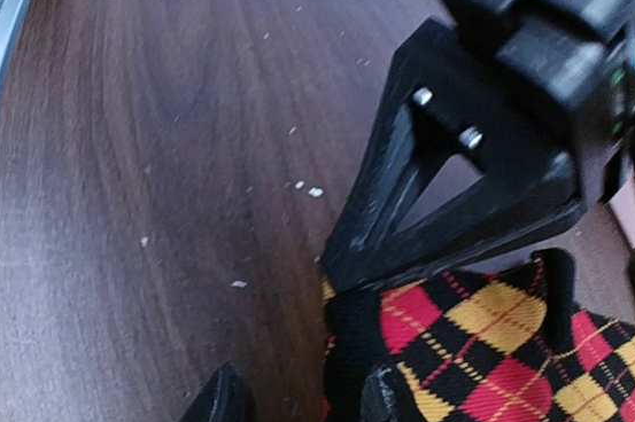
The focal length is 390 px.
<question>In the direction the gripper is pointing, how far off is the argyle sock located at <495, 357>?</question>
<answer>0.028 metres</answer>
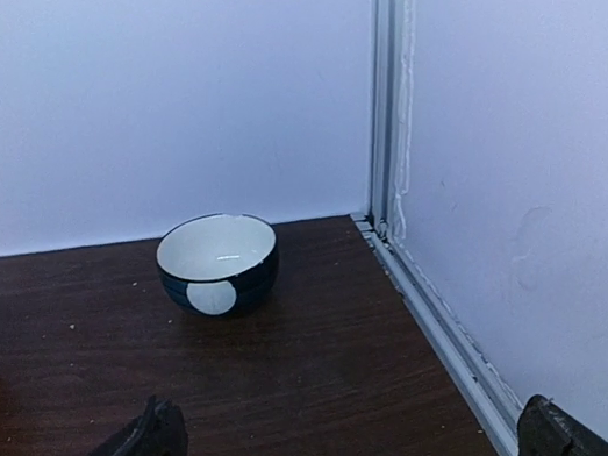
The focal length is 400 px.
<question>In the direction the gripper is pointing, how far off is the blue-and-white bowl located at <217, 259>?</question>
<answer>0.263 metres</answer>
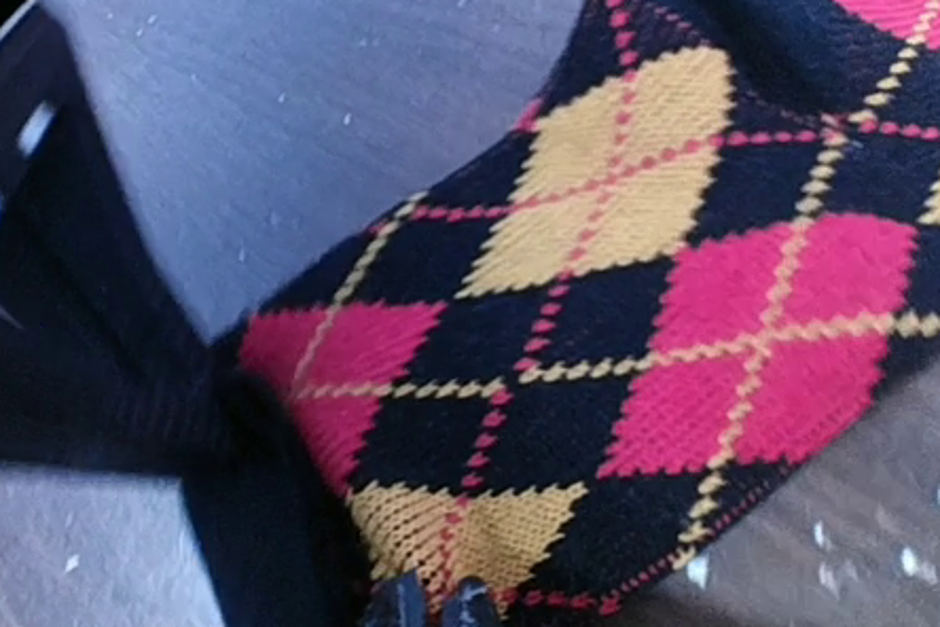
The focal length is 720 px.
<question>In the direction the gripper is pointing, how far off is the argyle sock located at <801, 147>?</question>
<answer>0.033 metres</answer>
